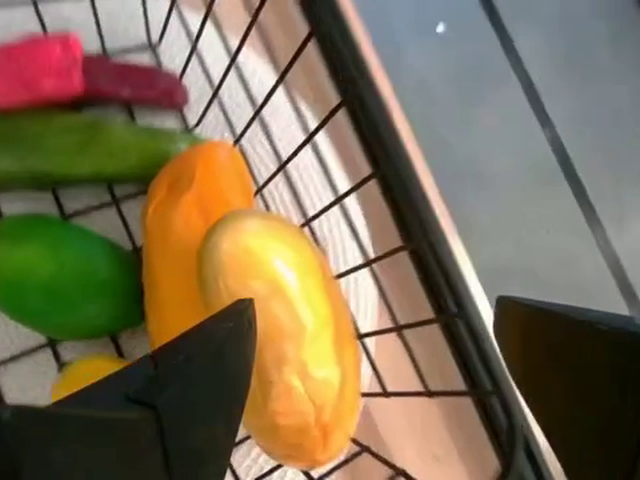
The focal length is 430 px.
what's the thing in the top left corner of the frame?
It's a pinkish-red, elongated object that looks like a toy vegetable, partly cut off by the edge.
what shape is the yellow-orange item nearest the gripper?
It's a rounded, elongated oblong.
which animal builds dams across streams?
the beaver
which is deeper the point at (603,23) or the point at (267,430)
The point at (603,23)
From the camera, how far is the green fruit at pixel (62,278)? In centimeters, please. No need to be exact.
18 cm
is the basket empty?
No, there are several colorful items in it.
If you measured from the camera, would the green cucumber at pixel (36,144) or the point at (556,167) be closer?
The green cucumber at pixel (36,144)
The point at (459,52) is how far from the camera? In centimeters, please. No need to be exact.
160 cm
